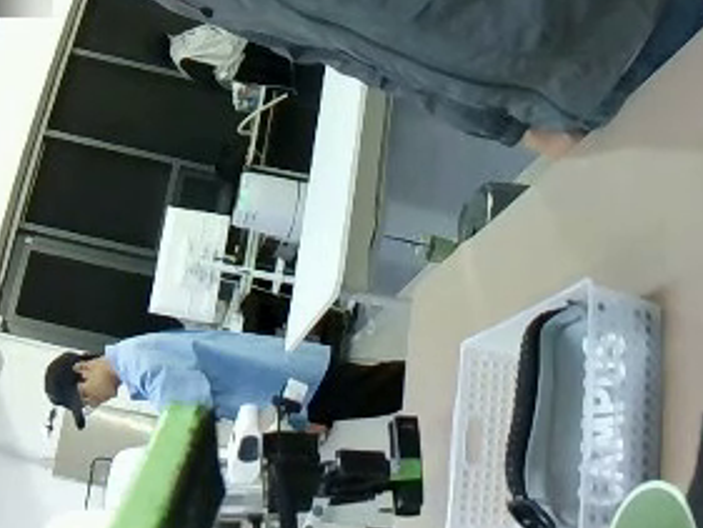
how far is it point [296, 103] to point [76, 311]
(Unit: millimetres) I get 2059 millimetres.
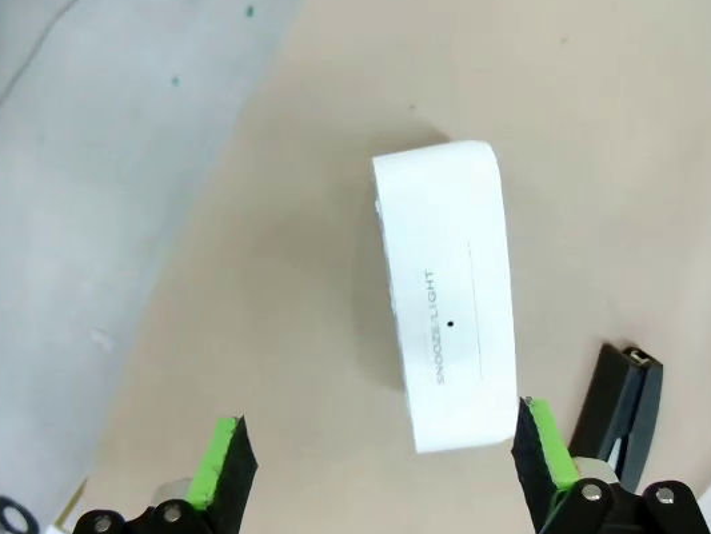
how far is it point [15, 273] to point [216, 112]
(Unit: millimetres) I get 755 millimetres.
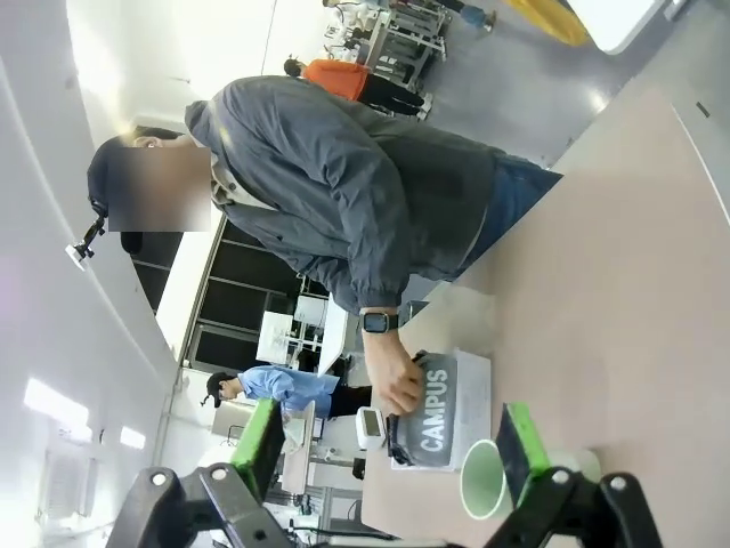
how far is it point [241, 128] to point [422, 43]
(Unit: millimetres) I get 3873 millimetres.
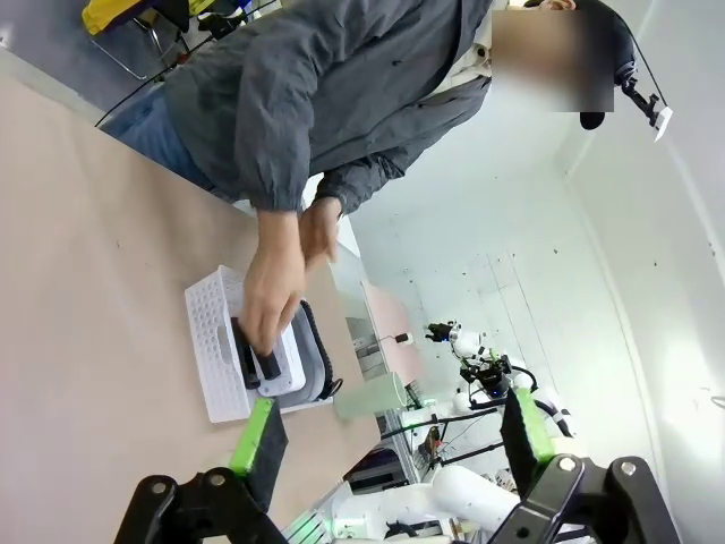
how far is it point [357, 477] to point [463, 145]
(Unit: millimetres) I get 2782 millimetres.
